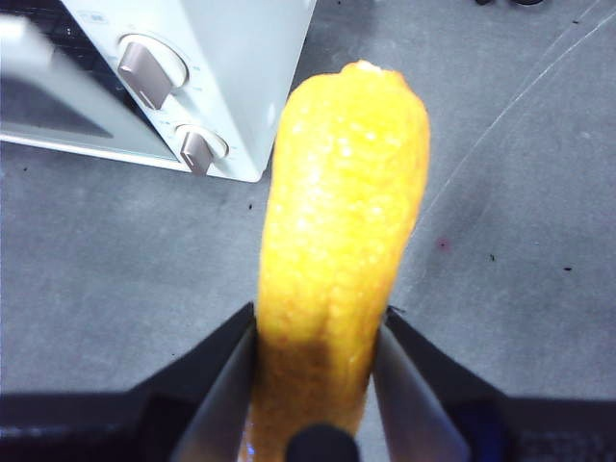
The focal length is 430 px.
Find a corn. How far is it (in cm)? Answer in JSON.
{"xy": [337, 240], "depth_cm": 9.6}
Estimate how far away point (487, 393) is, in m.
0.082
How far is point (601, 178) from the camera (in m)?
0.348
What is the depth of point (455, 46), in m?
0.412
